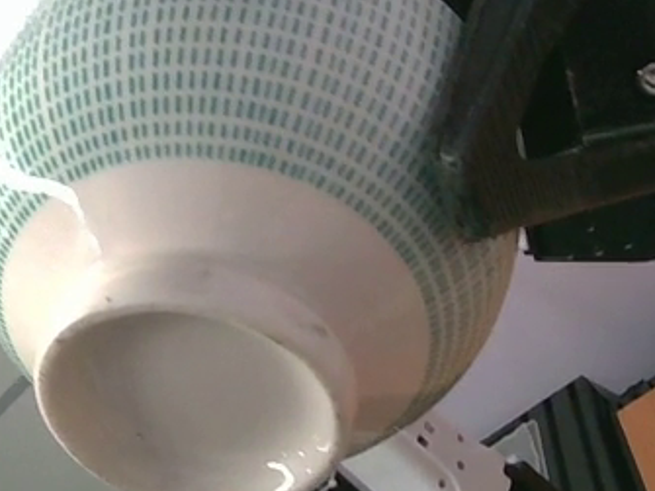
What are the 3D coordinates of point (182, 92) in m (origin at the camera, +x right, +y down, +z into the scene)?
(-0.021, -0.022, 0.108)

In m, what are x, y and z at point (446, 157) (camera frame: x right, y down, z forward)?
(0.016, -0.012, 0.107)

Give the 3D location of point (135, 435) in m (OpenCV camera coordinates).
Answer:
(-0.030, 0.030, 0.119)

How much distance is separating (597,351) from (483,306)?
0.70 metres

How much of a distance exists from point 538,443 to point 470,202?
697mm

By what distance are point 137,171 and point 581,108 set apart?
87mm

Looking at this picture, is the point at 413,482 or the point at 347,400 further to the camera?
the point at 413,482

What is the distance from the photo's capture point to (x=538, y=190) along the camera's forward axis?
11.9 cm

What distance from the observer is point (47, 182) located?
11.2 centimetres

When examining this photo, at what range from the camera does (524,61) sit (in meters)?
0.12

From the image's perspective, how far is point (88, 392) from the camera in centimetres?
11.3

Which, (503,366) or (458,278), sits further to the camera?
(503,366)

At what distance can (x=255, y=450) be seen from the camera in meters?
0.12

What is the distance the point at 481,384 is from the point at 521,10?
0.73 m

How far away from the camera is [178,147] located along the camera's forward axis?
0.11 meters

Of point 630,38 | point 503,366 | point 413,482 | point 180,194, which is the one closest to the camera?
point 180,194

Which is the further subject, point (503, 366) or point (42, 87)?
point (503, 366)

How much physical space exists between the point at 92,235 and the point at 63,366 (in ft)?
0.06

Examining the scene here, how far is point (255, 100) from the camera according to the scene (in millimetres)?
108

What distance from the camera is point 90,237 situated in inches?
4.36

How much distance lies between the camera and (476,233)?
111 millimetres

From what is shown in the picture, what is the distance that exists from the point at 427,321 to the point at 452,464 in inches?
14.10

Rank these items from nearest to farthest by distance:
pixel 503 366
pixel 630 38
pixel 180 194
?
pixel 180 194
pixel 630 38
pixel 503 366
